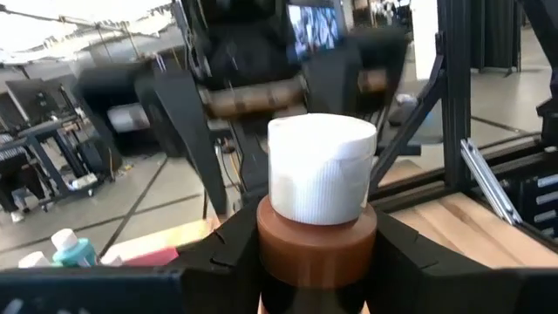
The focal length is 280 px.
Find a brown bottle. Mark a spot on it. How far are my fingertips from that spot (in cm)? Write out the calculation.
Where the fingertips would meet: pixel (307, 209), depth ~ 11.0 cm
Brown bottle: pixel (316, 256), depth ~ 6.6 cm
Ahead = object depth - fingertip depth = 6.6 - 11.0 = -4.4 cm
Right of the fingertips ~ -0.2 cm
Down from the fingertips ~ 0.4 cm
Straight-line distance = sqrt(ahead**2 + right**2 + down**2) = sqrt((-4.4)**2 + (-0.2)**2 + 0.4**2) = 4.4 cm
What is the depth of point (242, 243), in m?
0.068
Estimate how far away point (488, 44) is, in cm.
374.6
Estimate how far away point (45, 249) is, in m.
2.526
